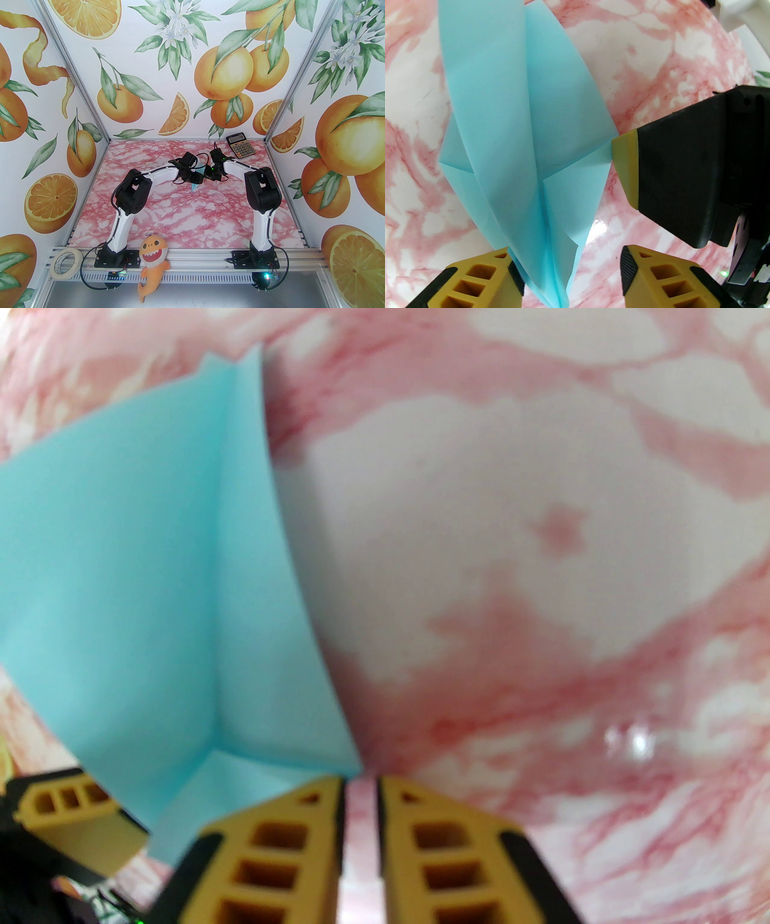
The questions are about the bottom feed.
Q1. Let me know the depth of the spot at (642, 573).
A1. 2.4 inches or so.

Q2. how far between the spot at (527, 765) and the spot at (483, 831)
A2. Estimated: 0.9 inches.

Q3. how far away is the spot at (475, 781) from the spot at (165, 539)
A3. My estimate is 3.7 inches.

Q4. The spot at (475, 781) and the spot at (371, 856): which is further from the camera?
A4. The spot at (371, 856) lies farther out.

